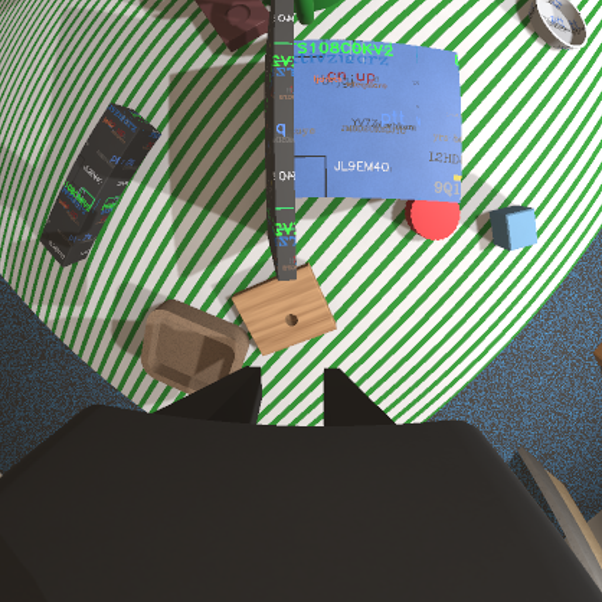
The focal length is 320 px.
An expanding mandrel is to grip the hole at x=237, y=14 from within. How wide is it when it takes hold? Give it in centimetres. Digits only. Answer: 1.9
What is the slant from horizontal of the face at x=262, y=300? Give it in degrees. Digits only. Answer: 0
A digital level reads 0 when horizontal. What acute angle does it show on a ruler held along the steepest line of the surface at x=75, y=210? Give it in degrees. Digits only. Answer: 0
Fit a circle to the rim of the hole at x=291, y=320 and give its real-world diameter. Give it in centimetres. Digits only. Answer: 1.0
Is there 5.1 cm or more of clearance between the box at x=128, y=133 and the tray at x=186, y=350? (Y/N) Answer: Y
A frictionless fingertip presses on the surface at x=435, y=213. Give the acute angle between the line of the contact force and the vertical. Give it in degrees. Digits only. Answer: 0
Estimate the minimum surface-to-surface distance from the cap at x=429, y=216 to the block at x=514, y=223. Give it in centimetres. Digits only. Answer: 3.2
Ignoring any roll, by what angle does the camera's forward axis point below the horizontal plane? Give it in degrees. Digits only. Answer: 69
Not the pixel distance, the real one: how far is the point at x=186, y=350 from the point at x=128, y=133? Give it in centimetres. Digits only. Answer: 17.5
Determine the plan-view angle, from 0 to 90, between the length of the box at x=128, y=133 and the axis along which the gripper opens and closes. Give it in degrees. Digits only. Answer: 47
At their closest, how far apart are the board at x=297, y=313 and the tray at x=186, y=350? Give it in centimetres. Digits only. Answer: 0.7
